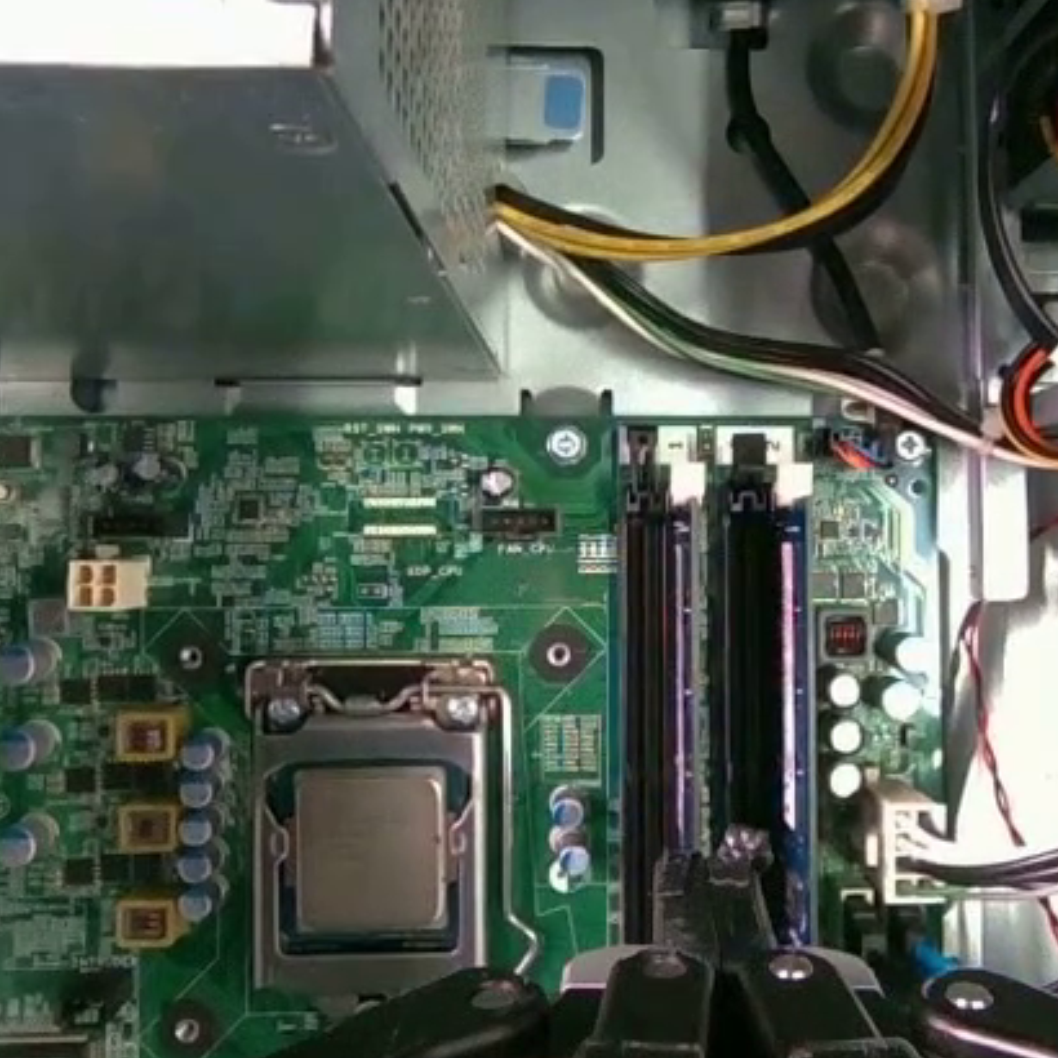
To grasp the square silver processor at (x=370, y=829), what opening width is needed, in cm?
I'd say 3.1 cm.
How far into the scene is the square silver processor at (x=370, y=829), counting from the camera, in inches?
That's 8.0 in.
